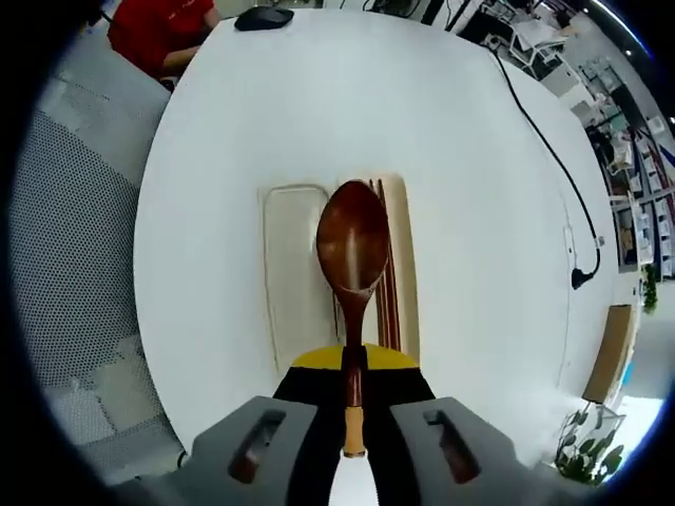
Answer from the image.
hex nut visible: no
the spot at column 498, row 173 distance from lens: 9 in
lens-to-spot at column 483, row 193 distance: 8 in
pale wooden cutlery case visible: yes
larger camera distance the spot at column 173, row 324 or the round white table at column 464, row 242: the round white table at column 464, row 242
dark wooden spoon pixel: column 353, row 248
